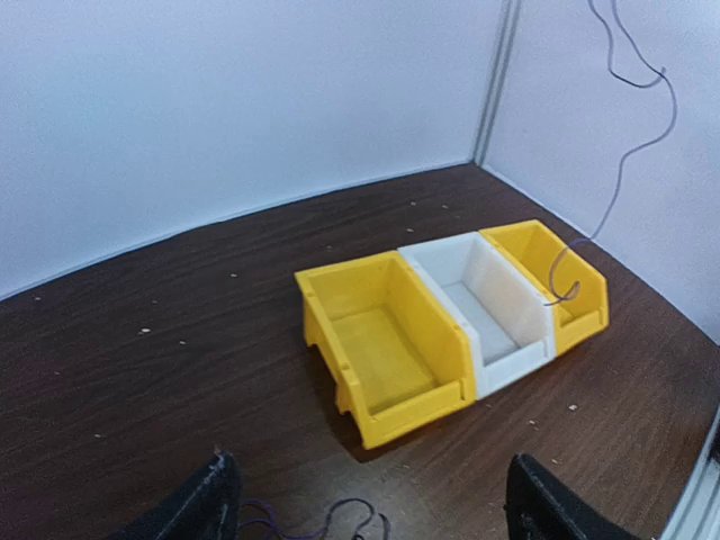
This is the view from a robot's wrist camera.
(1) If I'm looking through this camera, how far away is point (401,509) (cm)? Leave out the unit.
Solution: 29
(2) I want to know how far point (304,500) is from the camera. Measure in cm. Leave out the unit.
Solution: 29
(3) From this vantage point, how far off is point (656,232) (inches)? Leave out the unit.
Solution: 22
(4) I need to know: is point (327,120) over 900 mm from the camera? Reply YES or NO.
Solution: NO.
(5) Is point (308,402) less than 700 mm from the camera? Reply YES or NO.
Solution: YES.
